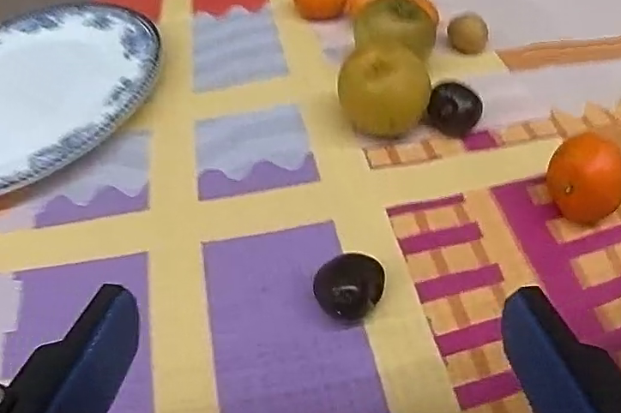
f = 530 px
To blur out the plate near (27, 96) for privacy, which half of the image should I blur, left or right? Left.
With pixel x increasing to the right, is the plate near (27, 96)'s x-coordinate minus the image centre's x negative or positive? Negative.
